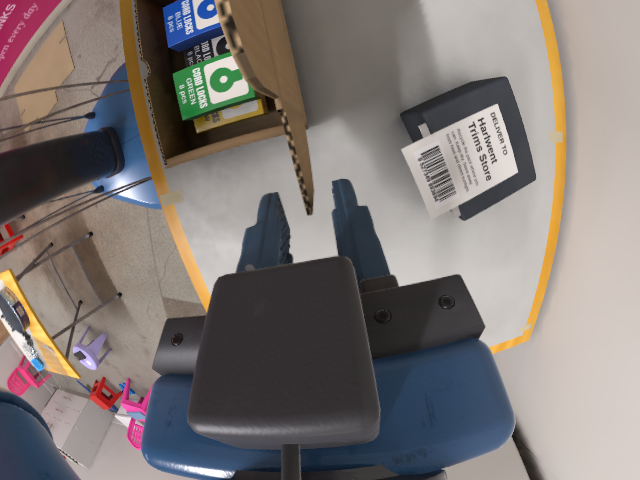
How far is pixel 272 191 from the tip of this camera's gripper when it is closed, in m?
0.173

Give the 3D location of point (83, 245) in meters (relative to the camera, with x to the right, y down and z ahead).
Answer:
(-1.383, 0.032, 1.187)

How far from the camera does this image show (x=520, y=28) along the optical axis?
21.7 cm

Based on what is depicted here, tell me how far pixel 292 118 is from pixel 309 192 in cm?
4.1

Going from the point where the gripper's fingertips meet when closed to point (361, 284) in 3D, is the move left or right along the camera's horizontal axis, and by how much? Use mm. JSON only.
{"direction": "right", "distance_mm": 20}

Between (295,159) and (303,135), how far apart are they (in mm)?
72

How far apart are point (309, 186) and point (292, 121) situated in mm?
41

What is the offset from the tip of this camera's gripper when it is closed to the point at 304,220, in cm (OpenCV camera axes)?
(-1.3, -0.4, 17.7)

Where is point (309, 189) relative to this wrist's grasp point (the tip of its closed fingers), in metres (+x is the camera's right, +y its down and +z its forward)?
(0.000, -0.008, -0.007)

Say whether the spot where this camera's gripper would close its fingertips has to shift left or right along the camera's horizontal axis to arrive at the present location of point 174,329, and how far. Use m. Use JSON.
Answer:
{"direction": "left", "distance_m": 0.040}

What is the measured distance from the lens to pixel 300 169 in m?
0.123

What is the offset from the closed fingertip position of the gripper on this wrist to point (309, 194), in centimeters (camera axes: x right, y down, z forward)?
(0.0, -0.5, -1.3)

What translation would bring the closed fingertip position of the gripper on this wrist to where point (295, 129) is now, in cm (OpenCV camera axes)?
(-0.6, -3.6, -2.7)

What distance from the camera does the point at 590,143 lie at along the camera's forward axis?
0.797 ft

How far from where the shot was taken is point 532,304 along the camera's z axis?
0.403m

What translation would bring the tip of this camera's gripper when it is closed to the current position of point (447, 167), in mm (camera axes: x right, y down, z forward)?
(125, -48, 74)

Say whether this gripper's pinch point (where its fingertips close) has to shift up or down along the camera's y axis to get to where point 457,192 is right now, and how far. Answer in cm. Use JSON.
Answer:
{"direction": "up", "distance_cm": 2.7}

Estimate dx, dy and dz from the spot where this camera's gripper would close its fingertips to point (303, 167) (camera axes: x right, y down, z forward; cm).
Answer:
(-0.2, -1.8, -2.0)

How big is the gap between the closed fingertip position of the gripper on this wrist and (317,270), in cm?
10.6

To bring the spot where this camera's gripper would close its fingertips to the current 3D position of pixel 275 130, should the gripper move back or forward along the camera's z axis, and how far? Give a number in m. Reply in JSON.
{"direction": "forward", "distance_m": 0.071}
